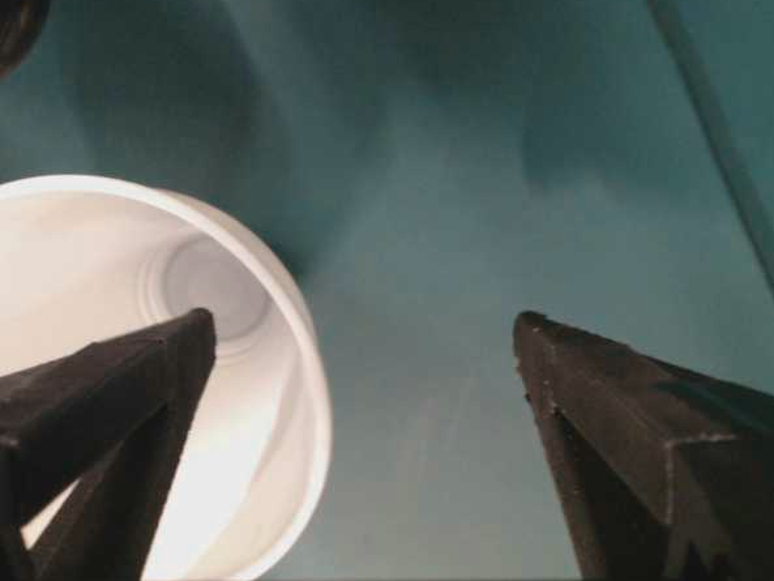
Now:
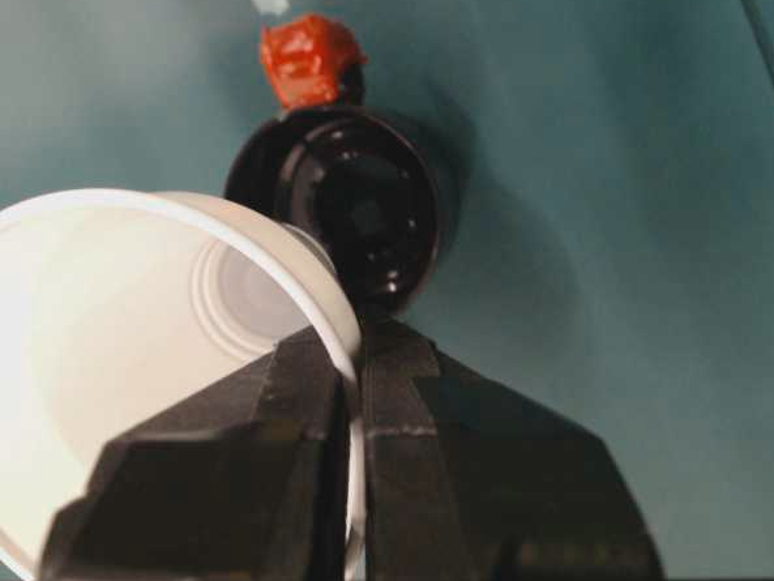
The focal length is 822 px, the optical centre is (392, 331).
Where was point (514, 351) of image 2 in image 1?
[179, 174]
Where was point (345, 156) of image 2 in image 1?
out of view
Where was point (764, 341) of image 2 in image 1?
[552, 115]
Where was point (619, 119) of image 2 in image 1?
out of view
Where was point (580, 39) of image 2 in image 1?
out of view
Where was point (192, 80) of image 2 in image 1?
out of view
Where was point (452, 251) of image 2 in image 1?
[56, 18]
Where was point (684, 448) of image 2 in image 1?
[454, 298]
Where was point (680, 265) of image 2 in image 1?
[411, 3]
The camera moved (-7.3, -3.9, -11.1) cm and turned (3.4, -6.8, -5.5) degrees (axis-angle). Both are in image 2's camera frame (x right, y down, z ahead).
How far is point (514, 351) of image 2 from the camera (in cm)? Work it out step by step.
In image 1: (179, 174)
Lens distortion: small
Without the rotation = (179, 174) rotated by (-3.4, 6.8, 5.5) degrees = (295, 213)
Parallax in x = 295 - 514 = -219 px
Pixels from centre = 295 - 392 = -97 px
Depth = (focal length × move right - pixels from centre × move ahead) / parallax = (822 × (-7.3) - (-97) × (-11.1)) / (-219) = (-6000.6 - 1076.7) / (-219) = -7077.3 / (-219) = 32.3 cm
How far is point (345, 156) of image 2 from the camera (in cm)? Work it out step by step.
In image 1: out of view, so can't triangulate
Estimated depth ≈ 30.6 cm
